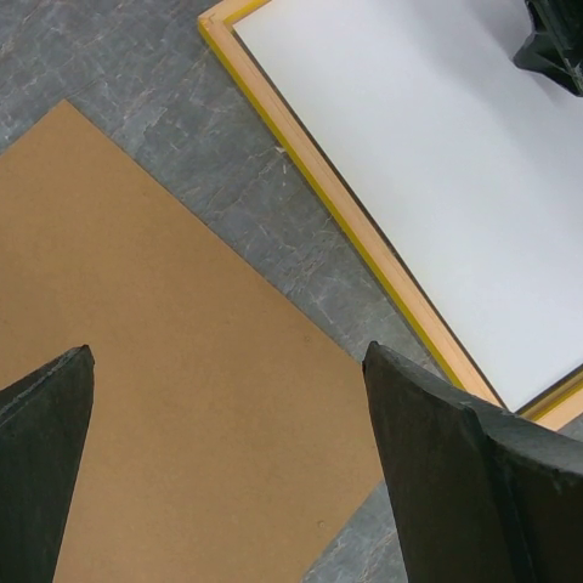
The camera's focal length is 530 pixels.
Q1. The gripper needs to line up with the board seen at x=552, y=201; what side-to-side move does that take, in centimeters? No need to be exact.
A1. right 26 cm

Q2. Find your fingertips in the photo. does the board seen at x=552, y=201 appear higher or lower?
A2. higher

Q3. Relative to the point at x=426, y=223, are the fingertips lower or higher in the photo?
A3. lower

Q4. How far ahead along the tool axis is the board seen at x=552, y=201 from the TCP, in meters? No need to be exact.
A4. 0.25 m

